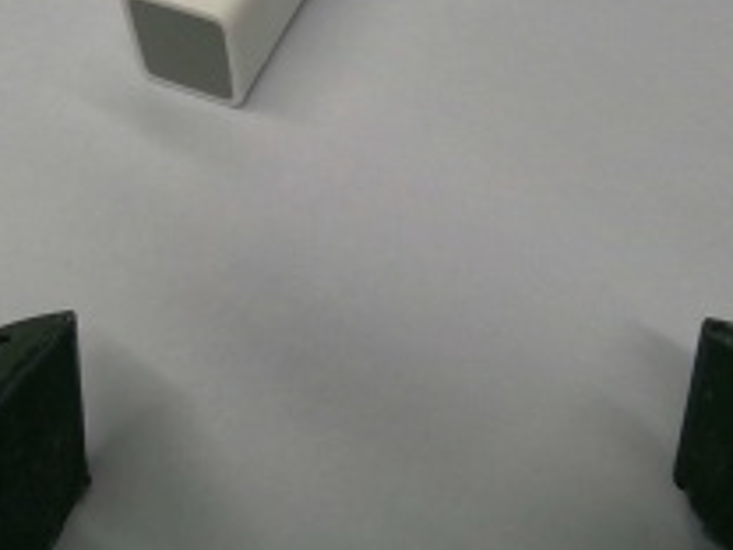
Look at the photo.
Camera-to-spot at <177, 135> range? Answer: 0.127 metres.
The spot at <442, 417> closer than 0.2 metres to the lens? Answer: Yes.
is the camera less than 0.2 metres away from the spot at <315, 276> Answer: Yes.
Report the depth value at the spot at <325, 160>. Answer: 0.126 metres.
